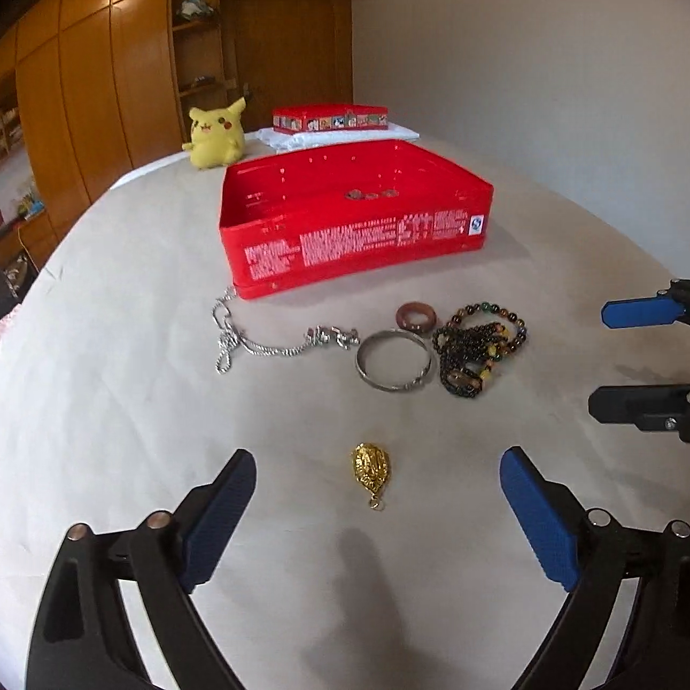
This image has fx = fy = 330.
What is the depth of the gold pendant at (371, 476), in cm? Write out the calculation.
True span: about 1.7 cm
Edge pixels: (356, 478), (389, 475)
Span in pixels = sqrt((389 - 356)^2 + (478 - 475)^2) = 33 px
Depth = focal length * true span / span in pixels = 330 * 1.7 / 33 = 17.0 cm
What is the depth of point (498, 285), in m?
0.267
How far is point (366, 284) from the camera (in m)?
0.265
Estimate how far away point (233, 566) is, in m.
0.124
